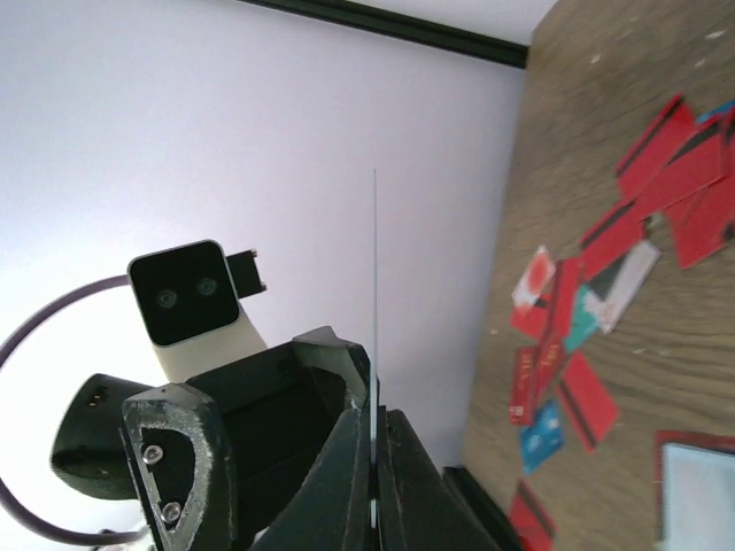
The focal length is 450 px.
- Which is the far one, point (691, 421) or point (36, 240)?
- point (36, 240)
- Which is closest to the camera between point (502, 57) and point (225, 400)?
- point (225, 400)
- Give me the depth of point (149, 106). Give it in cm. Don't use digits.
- seventy-three centimetres
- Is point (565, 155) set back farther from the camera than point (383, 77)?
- no
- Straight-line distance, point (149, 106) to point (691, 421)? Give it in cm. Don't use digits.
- eighty-one centimetres
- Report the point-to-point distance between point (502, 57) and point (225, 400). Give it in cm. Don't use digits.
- seventy-nine centimetres
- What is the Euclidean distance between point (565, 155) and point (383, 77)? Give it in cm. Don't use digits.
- thirty-seven centimetres
